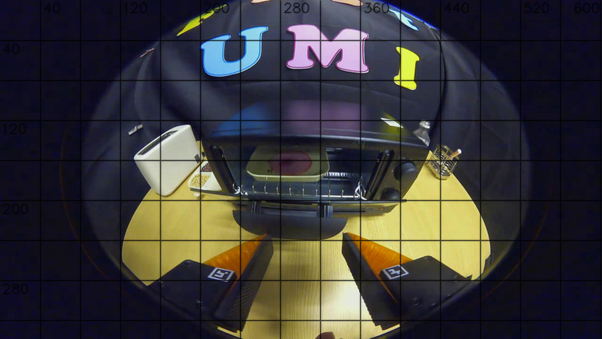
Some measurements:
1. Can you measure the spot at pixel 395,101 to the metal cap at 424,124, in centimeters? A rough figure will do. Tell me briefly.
The distance is about 42cm.
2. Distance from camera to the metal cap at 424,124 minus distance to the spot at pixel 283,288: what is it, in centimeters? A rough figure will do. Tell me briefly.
Roughly 12cm farther from the camera.
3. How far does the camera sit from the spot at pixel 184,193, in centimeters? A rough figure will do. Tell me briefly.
About 35cm.
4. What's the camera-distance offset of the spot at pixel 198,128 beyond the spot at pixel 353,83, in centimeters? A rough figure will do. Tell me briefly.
Something like 11cm.
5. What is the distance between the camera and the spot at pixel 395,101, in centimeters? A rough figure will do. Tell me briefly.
60cm from the camera.
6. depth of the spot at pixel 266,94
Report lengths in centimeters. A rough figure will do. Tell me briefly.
It's about 59cm away.
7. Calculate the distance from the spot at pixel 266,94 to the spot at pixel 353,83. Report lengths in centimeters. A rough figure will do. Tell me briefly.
Approximately 40cm.
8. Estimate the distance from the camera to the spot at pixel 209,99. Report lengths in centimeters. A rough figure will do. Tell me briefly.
Approximately 57cm.
